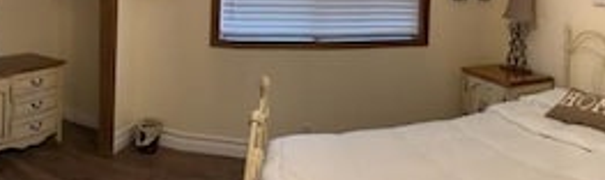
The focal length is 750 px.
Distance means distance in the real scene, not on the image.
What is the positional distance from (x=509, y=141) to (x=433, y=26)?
6.51 ft

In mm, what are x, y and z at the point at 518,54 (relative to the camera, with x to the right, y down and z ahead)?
(1520, -252, 5153)

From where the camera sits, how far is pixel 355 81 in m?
5.26

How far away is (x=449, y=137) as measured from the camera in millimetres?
3494

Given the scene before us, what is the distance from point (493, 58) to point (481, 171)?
2.70m

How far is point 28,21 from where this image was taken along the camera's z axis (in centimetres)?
600

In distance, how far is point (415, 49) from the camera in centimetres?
528

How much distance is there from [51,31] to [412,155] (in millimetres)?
3898

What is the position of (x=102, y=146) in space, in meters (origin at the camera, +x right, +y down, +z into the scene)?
(-1.29, 0.37, 5.35)

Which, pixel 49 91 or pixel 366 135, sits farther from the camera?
pixel 49 91

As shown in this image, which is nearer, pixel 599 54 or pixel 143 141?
pixel 599 54

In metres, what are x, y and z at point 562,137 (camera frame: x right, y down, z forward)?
(1.23, 0.23, 3.45)

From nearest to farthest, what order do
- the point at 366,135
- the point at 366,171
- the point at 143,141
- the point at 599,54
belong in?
the point at 366,171 < the point at 366,135 < the point at 599,54 < the point at 143,141

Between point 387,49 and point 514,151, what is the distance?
2123mm

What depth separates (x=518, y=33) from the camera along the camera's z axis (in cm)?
513

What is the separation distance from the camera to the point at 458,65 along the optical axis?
17.7 feet

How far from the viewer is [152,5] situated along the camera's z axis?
5.29 m

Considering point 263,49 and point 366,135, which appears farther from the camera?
point 263,49

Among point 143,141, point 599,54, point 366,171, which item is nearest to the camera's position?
point 366,171

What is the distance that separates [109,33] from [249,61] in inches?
34.8

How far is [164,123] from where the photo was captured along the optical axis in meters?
5.50

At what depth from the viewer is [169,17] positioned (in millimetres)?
5282

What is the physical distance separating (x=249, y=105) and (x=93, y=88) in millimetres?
1549
